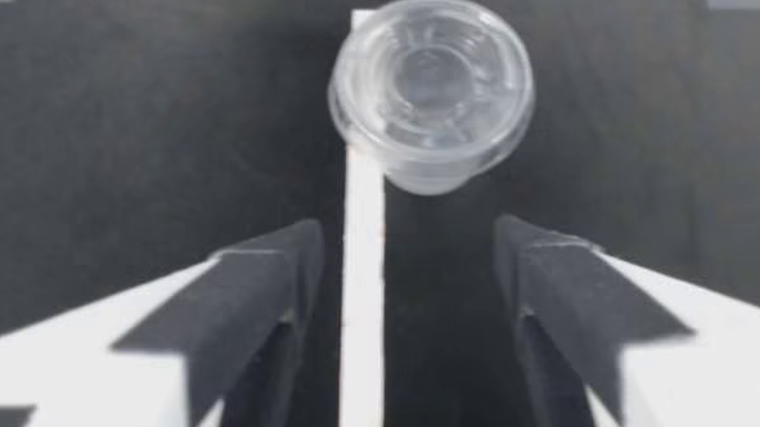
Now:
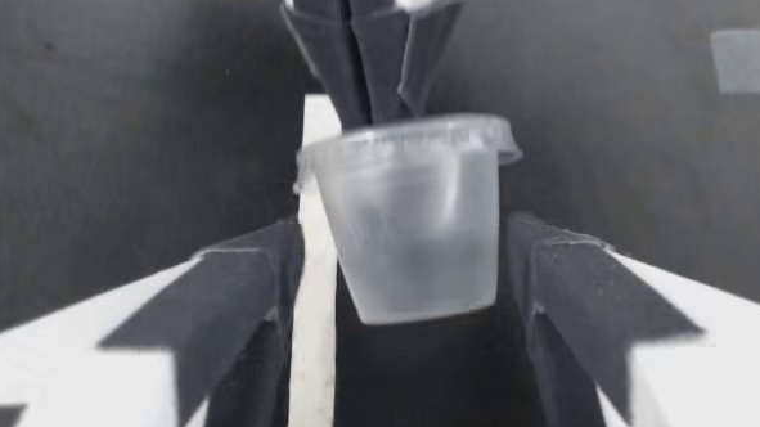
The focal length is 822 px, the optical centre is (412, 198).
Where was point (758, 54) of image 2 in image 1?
out of view
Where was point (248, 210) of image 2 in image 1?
[309, 102]
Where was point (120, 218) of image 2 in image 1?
[202, 108]
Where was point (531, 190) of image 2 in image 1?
[548, 87]
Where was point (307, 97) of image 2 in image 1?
[354, 12]
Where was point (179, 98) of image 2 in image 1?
[249, 13]
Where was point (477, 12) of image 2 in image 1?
out of view
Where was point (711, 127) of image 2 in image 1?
[701, 37]
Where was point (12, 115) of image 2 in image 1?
[109, 27]
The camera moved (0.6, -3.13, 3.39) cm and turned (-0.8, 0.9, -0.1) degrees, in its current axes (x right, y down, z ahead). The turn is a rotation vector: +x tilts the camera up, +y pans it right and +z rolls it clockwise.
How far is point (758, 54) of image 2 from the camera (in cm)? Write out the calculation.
Match in image 1: out of view, so can't triangulate
Depth ≈ 20.3 cm
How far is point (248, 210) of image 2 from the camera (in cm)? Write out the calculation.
Match in image 1: (309, 102)
Lens distortion: small
Corrected for the turn = (309, 102) rotated by (0.8, -0.9, 0.1) degrees = (296, 90)
Parallax in y = 90 - 210 = -120 px
Pixels from centre = 90 - 198 = -108 px
Depth = (focal length · move down - pixels from centre · move ahead) / parallax = (822 · (-3.13) - (-108) · 3.39) / (-120) = (-2572.86 - (-366.12)) / (-120) = -2206.74 / (-120) = 18.4 cm
